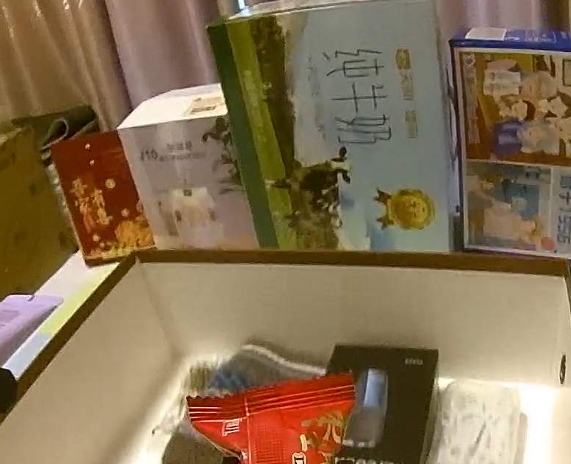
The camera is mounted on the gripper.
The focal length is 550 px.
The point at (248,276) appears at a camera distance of 0.43 meters.
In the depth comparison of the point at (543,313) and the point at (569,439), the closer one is the point at (569,439).
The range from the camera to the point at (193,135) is 0.55 meters.
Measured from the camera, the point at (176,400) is 0.42 meters away.
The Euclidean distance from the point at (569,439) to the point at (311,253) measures 0.22 meters.
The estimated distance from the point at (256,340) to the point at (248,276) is 0.06 meters.
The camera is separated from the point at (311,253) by 0.40 meters.
